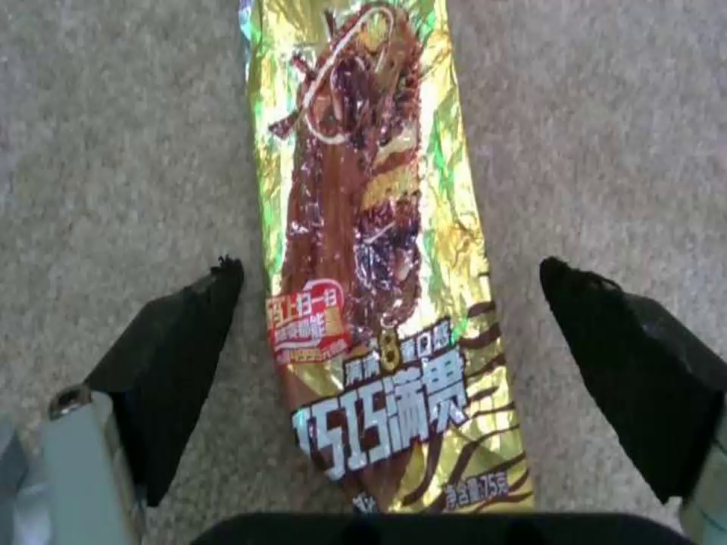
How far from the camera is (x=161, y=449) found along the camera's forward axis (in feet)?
0.260

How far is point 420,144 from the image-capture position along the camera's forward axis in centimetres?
12.5

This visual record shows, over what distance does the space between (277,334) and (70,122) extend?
8.7 centimetres

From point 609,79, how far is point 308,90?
13.7 centimetres

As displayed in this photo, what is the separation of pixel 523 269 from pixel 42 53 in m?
0.179

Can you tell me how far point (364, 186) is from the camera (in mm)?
123

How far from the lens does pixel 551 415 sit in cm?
13.7

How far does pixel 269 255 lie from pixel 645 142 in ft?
0.549

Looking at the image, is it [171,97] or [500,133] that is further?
[500,133]

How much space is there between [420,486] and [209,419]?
6.7 cm

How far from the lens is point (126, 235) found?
0.389ft

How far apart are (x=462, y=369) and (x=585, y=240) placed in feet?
0.254

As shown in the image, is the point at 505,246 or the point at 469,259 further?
the point at 505,246

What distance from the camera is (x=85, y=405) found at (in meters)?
0.066

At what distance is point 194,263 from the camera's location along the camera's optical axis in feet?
0.396

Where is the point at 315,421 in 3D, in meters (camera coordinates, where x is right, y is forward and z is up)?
(-0.014, 0.108, -0.033)

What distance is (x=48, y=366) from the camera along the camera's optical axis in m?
0.109

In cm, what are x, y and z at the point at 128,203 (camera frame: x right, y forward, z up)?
(-7.7, 12.0, 1.7)

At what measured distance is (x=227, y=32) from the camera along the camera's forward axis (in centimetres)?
13.4

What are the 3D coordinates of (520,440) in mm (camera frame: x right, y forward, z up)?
(48, 112, -39)
